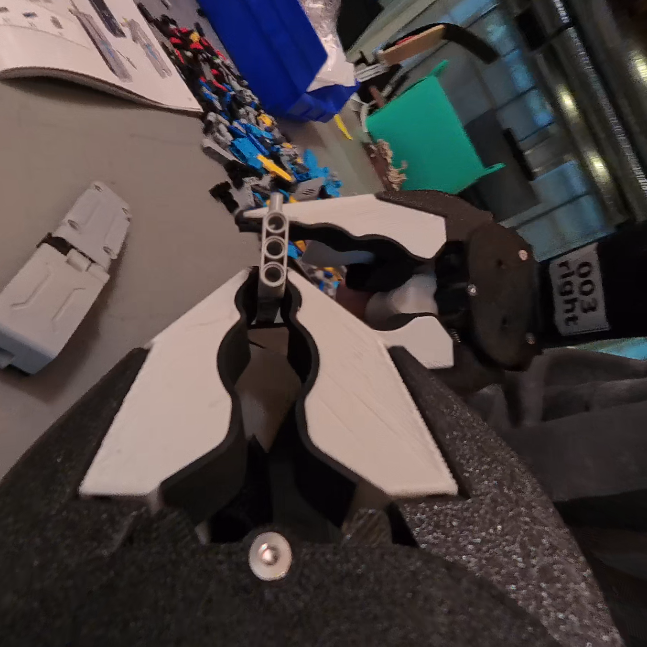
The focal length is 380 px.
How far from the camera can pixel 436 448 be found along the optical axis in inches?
2.94

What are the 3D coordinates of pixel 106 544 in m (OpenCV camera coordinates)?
(-0.032, 0.032, 0.054)

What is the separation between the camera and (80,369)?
144 millimetres

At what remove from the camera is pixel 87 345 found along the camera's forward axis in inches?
5.94

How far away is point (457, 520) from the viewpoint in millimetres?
64

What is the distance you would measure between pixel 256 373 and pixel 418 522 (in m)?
0.190

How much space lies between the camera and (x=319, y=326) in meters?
0.103

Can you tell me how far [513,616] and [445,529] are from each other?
1.3 cm

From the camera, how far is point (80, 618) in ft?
0.144

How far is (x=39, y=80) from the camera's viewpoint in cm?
18.2

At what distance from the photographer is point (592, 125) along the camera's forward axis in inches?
204.94

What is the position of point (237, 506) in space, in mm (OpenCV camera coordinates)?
(-43, 86, 182)

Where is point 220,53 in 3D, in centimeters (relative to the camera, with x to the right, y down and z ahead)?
(-12.3, -31.4, 42.1)

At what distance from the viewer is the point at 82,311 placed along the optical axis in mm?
125
